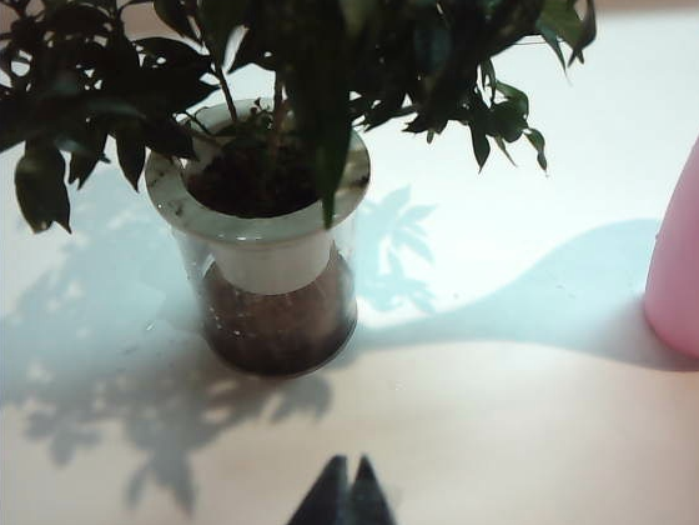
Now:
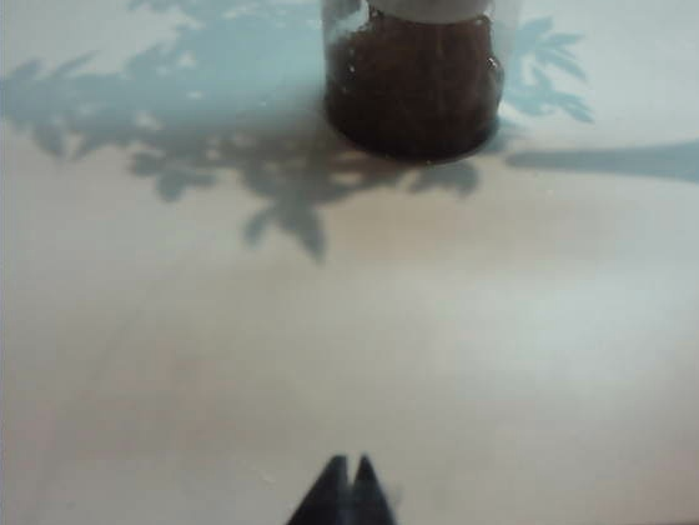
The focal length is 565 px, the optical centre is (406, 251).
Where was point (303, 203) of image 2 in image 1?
[178, 450]
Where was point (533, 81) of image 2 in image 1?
[387, 269]
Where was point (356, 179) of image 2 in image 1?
[225, 415]
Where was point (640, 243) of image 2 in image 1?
[467, 445]
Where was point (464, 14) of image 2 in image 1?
[303, 284]
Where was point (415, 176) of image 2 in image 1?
[277, 402]
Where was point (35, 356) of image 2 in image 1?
out of view
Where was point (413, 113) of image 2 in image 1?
[272, 351]
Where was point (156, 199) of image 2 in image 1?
[50, 466]
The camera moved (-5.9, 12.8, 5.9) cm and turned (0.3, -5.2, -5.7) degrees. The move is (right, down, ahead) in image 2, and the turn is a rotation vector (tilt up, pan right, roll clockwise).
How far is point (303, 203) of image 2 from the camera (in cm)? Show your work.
Match in image 1: (178, 450)
Lens distortion: small
Corrected for the turn = (178, 450) rotated by (-0.3, 5.2, 5.7) degrees = (217, 426)
Parallax in y = 426 - 203 = 223 px
Pixels from centre = 426 - 251 = 175 px
Depth = (focal length × move down - pixels from centre × move ahead) / parallax = (565 × 12.8 - 175 × 5.9) / 223 = (7232 - 1032.5) / 223 = 6199.5 / 223 = 27.8 cm
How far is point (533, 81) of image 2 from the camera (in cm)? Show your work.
Match in image 1: (387, 269)
Lens distortion: small
Corrected for the turn = (387, 269) rotated by (-0.3, 5.2, 5.7) degrees = (436, 273)
Parallax in y = 273 - 81 = 192 px
Pixels from centre = 273 - 251 = 22 px
Depth = (focal length × move down - pixels from centre × move ahead) / parallax = (565 × 12.8 - 22 × 5.9) / 192 = (7232 - 129.8) / 192 = 7102.2 / 192 = 37.0 cm
